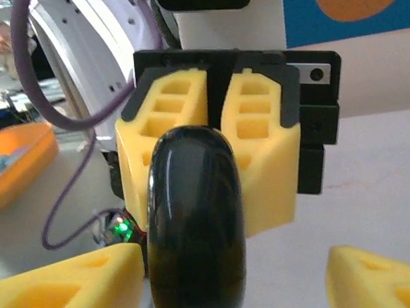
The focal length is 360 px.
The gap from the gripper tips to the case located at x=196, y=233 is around 0.024 m.
